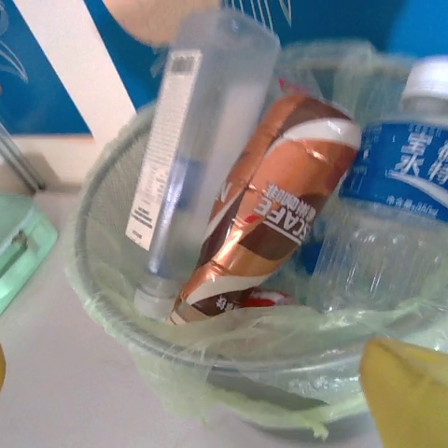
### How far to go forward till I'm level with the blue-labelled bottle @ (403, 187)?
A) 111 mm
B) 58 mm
A)

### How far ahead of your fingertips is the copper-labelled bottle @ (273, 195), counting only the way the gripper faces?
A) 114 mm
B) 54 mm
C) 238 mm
A)

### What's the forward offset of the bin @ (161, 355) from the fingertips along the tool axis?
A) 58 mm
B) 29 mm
A)

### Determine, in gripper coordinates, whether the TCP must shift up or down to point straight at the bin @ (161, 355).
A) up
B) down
B)

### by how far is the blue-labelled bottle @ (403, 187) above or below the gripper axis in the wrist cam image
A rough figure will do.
up 4 mm

